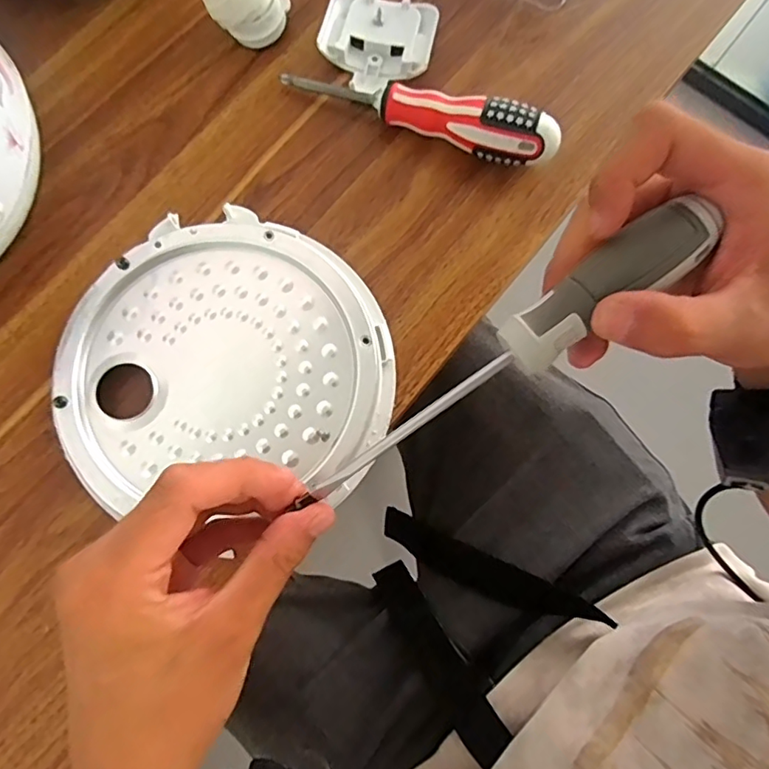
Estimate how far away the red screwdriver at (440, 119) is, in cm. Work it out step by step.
Edges: (284, 84), (560, 139)
True span across the line of sight ≈ 18.4 cm
Apparent span = sqrt((560 - 284)^2 + (139 - 84)^2) = 281 px
Focal length ≈ 550 px
Depth = focal length * true span / apparent span = 550 * 18.4 / 281 = 36.0 cm
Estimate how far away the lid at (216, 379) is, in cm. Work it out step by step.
Edges: (54, 361), (395, 361)
True span across the line of sight ≈ 20.2 cm
Apparent span = 395 - 54 = 341 px
Depth = focal length * true span / apparent span = 550 * 20.2 / 341 = 32.6 cm
